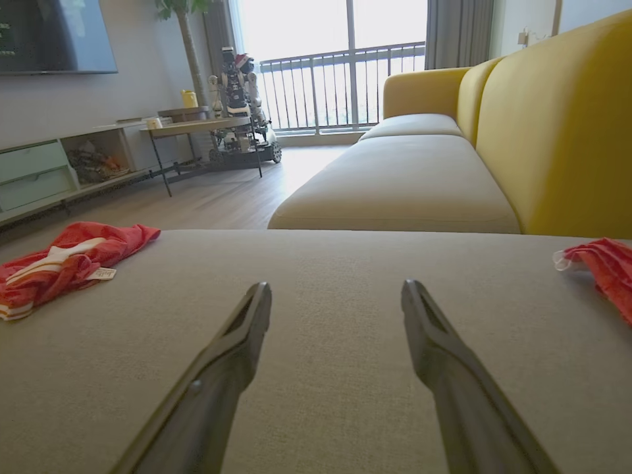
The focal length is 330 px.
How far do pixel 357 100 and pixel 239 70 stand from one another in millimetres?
1470

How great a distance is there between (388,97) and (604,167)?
249.4 centimetres

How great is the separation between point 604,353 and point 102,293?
1.744ft

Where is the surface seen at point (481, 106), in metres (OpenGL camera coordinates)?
(0.729, 0.571, -1.403)

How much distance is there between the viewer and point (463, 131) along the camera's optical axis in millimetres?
1827

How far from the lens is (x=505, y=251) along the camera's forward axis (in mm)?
399

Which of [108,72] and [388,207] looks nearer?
[388,207]

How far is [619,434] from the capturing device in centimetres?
18.8

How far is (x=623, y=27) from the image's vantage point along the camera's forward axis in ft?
1.45

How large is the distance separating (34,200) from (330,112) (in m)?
3.03

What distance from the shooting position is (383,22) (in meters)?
3.45

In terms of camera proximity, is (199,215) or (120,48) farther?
(120,48)

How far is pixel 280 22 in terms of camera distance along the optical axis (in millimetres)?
3771

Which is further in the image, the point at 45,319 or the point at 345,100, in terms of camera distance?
the point at 345,100

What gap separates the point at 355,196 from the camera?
79.3 cm

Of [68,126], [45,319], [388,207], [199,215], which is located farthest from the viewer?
[68,126]

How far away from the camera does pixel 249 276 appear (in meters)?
0.41

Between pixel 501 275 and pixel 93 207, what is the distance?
8.982 feet

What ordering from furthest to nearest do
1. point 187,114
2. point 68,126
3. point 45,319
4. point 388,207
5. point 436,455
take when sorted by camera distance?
point 187,114 > point 68,126 > point 388,207 > point 45,319 > point 436,455

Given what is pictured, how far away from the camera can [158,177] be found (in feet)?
10.07

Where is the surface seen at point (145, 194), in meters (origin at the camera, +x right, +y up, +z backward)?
(-1.302, 0.323, -2.556)

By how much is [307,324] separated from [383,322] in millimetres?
72

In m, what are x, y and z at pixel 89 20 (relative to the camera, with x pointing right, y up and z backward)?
(-1.683, 1.617, -2.425)
